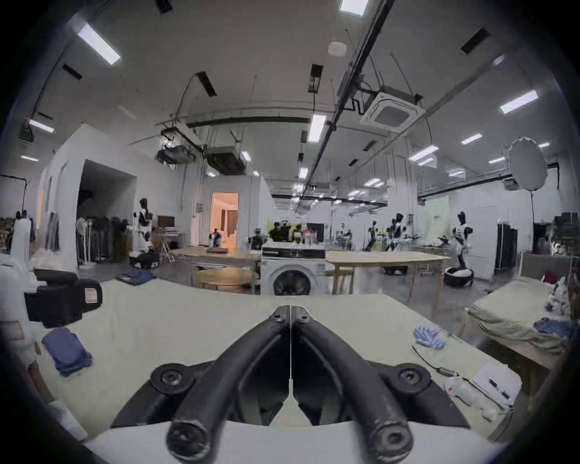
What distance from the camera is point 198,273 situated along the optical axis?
1.83 meters

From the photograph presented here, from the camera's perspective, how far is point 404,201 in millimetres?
5664

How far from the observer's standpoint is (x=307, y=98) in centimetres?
430.1

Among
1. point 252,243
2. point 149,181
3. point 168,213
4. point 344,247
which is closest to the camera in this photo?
point 252,243

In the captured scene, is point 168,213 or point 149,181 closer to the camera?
point 149,181

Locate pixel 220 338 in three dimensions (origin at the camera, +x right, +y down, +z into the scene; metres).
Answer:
(-0.263, 0.402, 0.533)

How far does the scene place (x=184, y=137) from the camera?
3865mm

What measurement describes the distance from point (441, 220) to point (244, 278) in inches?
198.70

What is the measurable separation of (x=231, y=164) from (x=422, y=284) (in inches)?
250.71

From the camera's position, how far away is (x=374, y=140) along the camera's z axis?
20.770ft

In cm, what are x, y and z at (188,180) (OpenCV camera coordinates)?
(-377.7, -192.5, 548.4)

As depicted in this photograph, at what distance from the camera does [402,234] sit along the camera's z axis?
363.9cm

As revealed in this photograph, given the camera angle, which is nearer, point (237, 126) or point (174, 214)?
point (174, 214)

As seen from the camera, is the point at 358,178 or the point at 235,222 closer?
the point at 235,222

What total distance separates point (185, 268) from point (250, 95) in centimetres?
526.9

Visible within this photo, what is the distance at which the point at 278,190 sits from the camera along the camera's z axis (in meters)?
8.24

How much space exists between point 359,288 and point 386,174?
603.6 centimetres

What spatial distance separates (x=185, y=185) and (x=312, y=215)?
18.567 feet

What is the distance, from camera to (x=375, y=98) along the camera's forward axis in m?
2.12

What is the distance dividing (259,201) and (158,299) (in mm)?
5918

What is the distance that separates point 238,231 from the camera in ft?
20.78

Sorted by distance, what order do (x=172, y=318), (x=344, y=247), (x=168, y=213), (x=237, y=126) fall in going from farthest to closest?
(x=344, y=247), (x=237, y=126), (x=168, y=213), (x=172, y=318)

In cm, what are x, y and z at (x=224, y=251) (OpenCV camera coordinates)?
(-68.4, 20.2, 169.6)
